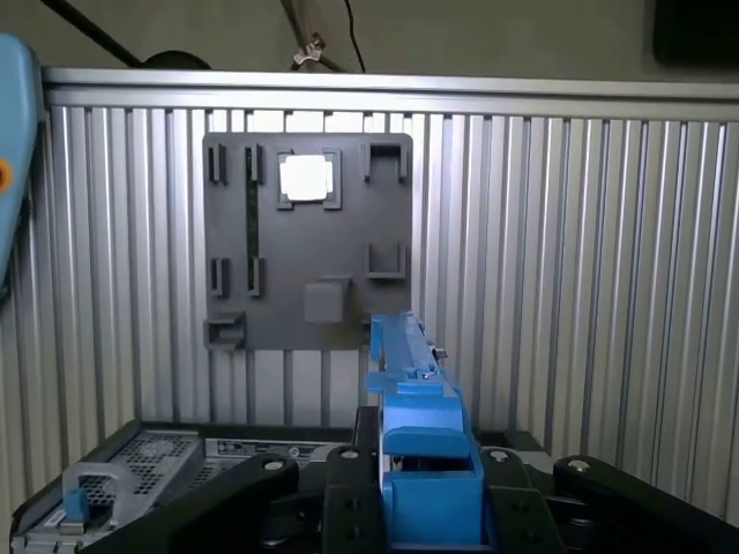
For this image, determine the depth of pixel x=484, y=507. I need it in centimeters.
Roughly 9.9cm.
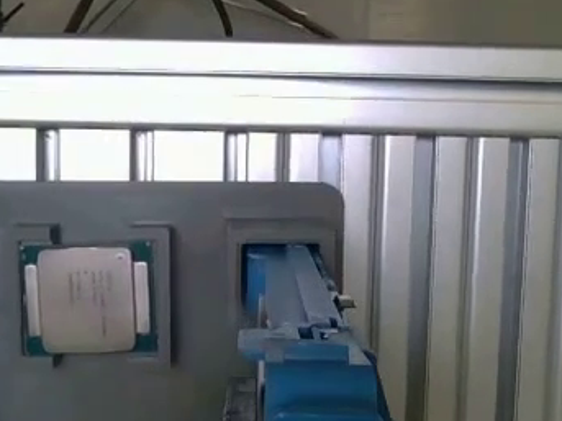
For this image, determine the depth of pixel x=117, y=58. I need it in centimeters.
Roughly 26.4cm.
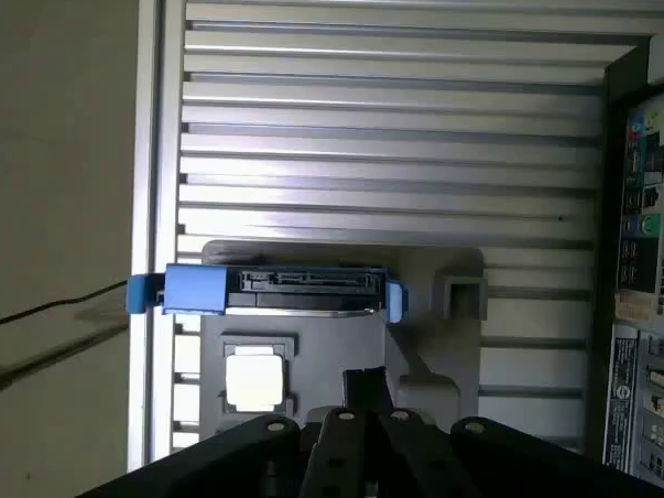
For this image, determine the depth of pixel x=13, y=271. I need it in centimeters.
Roughly 114.2cm.
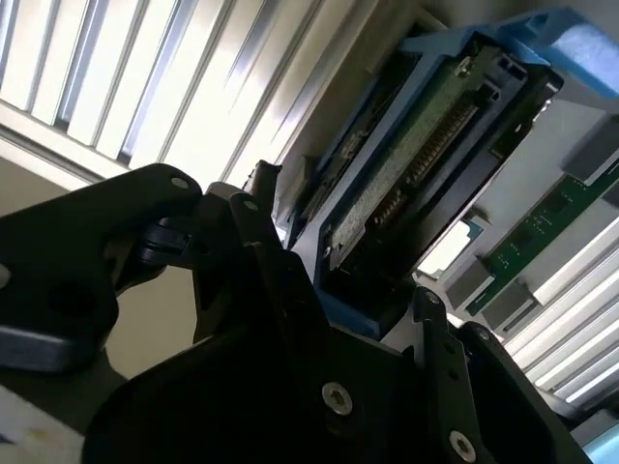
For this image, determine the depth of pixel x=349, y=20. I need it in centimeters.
Roughly 20.0cm.
